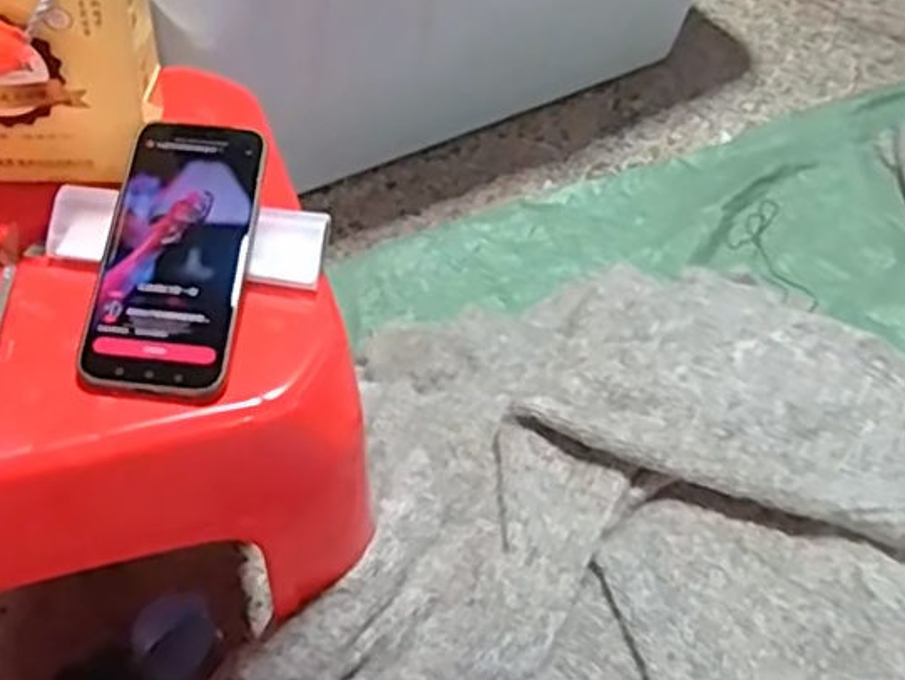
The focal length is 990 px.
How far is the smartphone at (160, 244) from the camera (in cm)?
53.4
